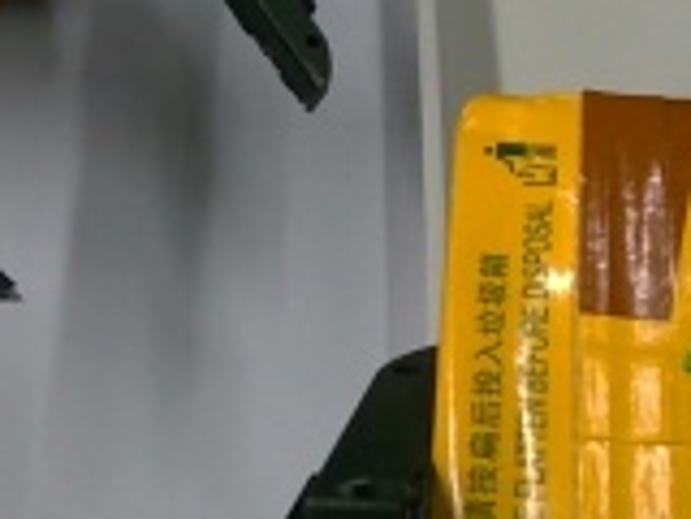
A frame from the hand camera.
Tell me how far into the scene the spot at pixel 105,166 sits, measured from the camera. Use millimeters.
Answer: 313 mm
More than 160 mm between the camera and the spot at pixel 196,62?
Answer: yes
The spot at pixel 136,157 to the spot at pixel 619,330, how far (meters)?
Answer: 0.25 m
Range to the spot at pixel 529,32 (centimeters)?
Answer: 30 cm
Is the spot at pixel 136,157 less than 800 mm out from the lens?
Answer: yes
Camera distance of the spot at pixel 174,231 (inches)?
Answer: 12 in
